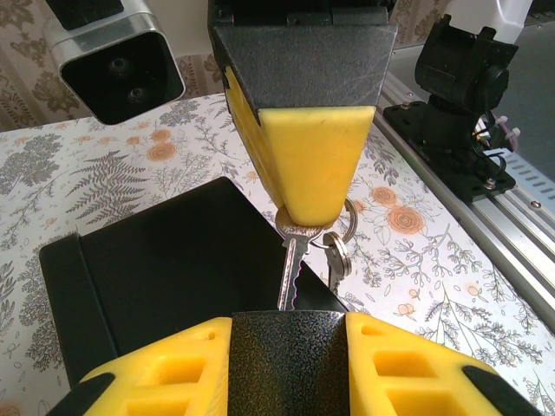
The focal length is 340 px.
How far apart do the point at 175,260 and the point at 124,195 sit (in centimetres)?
31.8

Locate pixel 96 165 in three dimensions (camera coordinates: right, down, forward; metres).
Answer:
(-0.249, -0.058, 0.454)

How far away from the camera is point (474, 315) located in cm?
29.2

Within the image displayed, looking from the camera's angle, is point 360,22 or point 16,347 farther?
point 16,347

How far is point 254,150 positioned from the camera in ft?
0.410

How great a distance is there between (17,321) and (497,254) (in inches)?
18.14

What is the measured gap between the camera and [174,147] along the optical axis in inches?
18.69

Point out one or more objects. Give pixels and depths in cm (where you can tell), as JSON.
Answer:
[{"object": "black box", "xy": [165, 269], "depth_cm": 13.1}, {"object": "desk", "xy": [417, 251], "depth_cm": 33.9}, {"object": "key ring", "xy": [347, 237]}]

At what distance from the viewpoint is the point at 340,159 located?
102 mm

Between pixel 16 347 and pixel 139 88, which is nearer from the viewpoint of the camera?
pixel 139 88

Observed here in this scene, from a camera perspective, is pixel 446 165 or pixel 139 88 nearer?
pixel 139 88

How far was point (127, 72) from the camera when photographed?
0.445ft

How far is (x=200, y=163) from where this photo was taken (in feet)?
1.470

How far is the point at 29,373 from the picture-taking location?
273 mm

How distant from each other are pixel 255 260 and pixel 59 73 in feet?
0.331

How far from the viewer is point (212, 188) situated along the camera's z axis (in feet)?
0.537

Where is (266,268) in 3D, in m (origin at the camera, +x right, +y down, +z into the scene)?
(-0.005, 0.024, 0.134)
